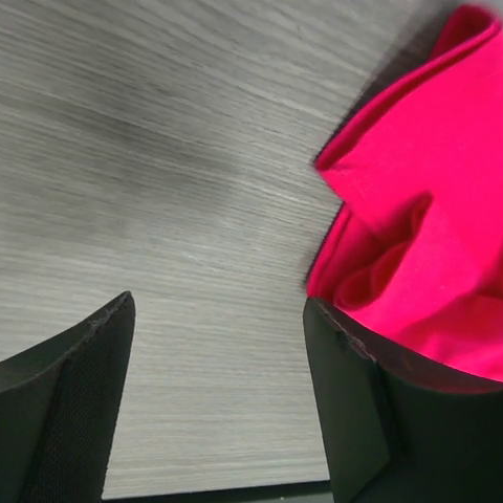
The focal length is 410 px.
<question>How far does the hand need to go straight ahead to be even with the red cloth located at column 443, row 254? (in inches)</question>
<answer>Around 2.2 in to go.</answer>
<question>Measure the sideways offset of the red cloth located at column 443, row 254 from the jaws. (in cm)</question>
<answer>Approximately 11.6 cm right.</answer>
